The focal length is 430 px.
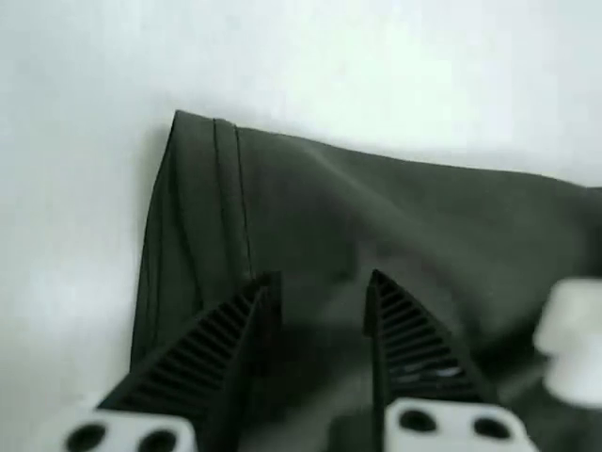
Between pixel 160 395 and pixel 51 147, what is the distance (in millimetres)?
96

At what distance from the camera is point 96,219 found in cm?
14.6

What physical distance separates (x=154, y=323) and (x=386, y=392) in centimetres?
8.5

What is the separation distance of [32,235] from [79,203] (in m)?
0.020

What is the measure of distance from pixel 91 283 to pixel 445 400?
0.122m

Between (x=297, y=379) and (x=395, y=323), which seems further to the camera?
(x=297, y=379)

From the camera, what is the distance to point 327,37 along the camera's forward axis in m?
0.141

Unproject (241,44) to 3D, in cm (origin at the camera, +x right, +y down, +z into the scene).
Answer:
(-1.6, -5.7, 13.9)

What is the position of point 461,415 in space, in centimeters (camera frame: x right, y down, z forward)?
(2.9, 3.4, 7.4)

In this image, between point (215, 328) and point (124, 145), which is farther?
point (124, 145)

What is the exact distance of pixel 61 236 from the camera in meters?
0.146

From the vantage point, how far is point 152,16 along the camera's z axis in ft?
0.444

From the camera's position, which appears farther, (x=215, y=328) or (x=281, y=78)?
(x=281, y=78)

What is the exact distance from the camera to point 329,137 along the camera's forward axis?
0.487 ft

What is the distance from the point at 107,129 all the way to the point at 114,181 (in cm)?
1.7

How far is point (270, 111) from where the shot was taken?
14.5cm

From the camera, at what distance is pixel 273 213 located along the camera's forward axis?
140 mm

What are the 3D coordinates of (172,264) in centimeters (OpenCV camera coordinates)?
(-3.8, 1.4, 13.8)

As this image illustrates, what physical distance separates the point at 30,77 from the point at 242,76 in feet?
0.218

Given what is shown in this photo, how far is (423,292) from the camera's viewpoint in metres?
0.147

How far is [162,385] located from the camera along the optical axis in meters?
0.086
